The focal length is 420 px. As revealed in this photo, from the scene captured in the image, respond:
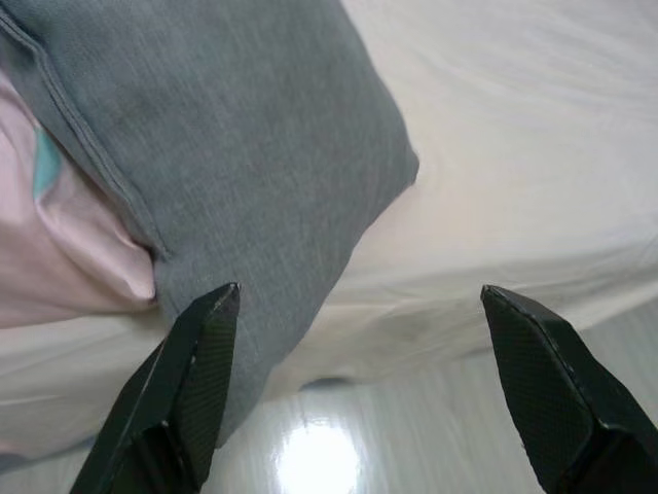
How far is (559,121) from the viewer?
52.6 centimetres

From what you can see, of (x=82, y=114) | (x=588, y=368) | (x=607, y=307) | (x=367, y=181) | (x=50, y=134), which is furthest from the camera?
(x=607, y=307)

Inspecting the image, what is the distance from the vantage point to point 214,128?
0.576 feet

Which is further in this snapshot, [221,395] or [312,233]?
[312,233]

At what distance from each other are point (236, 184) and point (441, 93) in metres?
0.39

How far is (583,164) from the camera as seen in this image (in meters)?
0.49

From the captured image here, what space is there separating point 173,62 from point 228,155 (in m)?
0.04

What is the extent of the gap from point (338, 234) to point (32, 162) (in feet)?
0.52

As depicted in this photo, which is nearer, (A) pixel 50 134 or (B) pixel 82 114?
(B) pixel 82 114

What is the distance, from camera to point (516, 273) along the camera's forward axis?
414 mm

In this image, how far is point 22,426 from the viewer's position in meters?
0.33

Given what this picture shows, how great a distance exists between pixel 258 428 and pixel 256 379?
0.52m

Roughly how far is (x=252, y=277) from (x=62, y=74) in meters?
0.11

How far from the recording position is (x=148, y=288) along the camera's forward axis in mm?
196

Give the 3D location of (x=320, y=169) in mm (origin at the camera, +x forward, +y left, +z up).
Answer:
(217, 2, 37)

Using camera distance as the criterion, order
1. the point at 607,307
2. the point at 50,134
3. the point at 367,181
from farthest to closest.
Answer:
the point at 607,307, the point at 367,181, the point at 50,134

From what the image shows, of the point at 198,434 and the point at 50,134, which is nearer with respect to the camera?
the point at 198,434

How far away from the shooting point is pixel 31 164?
20.7cm

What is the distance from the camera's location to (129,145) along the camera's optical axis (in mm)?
171

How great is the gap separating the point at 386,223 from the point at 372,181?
9.6 centimetres

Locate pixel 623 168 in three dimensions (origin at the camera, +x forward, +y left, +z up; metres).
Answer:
(0.509, -0.375, 0.090)

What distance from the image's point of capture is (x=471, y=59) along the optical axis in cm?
55.0

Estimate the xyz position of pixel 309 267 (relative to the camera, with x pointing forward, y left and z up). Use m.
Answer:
(0.207, 0.007, -0.013)
